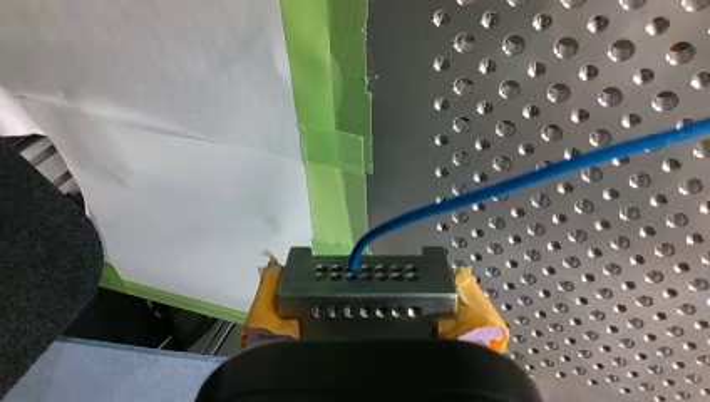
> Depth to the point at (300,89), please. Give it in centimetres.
about 26.5 cm
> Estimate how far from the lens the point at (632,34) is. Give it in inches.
about 7.5 in
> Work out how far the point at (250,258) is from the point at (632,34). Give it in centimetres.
about 29.9 cm
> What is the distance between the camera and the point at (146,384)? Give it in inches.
about 19.4 in
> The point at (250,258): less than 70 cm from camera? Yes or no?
yes
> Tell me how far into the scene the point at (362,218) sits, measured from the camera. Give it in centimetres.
about 31.4 cm
